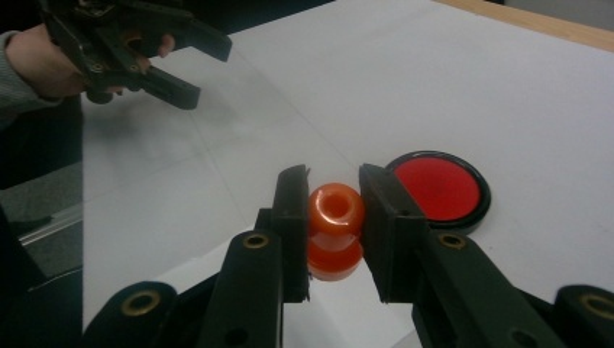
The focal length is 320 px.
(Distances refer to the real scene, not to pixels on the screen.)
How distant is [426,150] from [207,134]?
19.5cm

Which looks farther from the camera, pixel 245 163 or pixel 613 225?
pixel 245 163

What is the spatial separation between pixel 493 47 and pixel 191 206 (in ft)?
1.166

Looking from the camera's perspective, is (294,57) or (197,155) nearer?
(197,155)

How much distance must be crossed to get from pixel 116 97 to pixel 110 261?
9.19 inches

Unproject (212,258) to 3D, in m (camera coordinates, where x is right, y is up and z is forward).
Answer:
(-0.060, -0.054, 0.201)

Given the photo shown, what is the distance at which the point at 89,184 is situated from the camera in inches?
10.50

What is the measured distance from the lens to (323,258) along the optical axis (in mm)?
93

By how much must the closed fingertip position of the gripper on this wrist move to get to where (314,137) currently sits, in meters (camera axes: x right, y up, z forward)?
(-0.001, 0.041, 0.163)

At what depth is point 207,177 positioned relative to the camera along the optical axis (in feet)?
0.841

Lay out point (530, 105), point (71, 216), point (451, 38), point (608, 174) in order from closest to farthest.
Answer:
1. point (608, 174)
2. point (530, 105)
3. point (451, 38)
4. point (71, 216)

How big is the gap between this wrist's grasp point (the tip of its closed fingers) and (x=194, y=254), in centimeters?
13.1

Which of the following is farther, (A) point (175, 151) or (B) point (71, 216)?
(B) point (71, 216)

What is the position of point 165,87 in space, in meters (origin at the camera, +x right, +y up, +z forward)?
(-0.103, 0.064, 0.231)

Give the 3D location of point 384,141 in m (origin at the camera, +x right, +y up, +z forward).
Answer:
(0.065, 0.028, 0.260)

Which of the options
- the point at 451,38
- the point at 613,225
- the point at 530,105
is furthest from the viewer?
the point at 451,38

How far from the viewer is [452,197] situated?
0.195m

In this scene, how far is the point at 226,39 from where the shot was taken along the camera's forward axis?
0.943ft

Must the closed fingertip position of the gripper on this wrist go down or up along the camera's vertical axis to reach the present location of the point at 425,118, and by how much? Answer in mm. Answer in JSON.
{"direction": "up", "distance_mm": 58}

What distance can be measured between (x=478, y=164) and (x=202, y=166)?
21.8cm

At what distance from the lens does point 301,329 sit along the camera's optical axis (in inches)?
6.45

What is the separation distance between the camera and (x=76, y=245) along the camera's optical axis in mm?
1069

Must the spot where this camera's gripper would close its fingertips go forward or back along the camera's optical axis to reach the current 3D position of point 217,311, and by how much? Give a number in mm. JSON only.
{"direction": "back", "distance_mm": 61}

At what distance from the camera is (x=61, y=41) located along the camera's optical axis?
0.724 ft

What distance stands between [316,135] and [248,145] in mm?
61

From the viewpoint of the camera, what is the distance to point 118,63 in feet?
0.724

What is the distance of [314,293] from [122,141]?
246 millimetres
